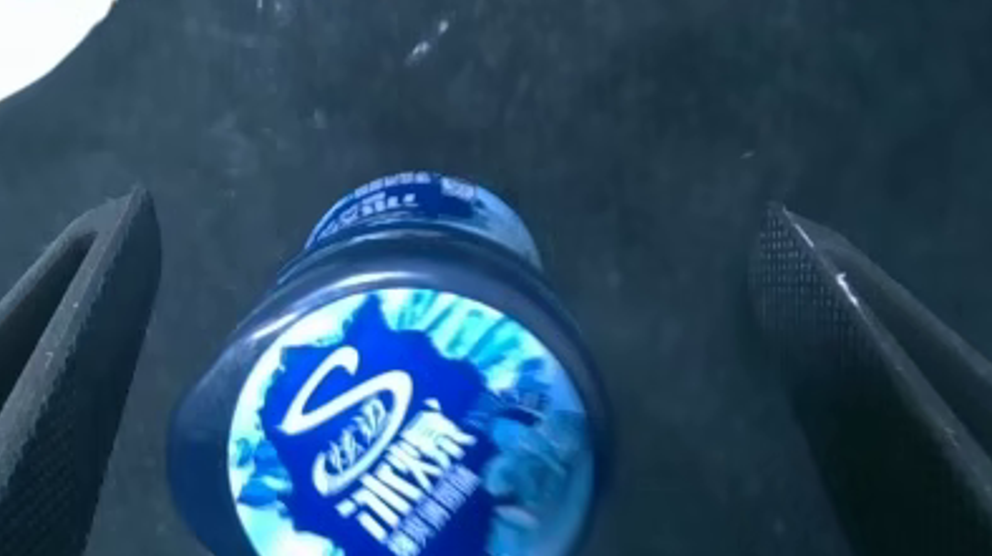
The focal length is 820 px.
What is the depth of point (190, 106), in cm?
16.1
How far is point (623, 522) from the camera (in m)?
0.176
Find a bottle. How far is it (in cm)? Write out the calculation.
Position in the image: (383, 433)
Opposite edges: (261, 306), (574, 546)
Apparent size = √((574 - 261)² + (546 - 306)²) = 394 px
Physical size ≈ 4.4 cm
Depth = focal length × physical size / apparent size = 820 × 4.4 / 394 = 9.2 cm
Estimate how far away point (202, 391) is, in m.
0.092
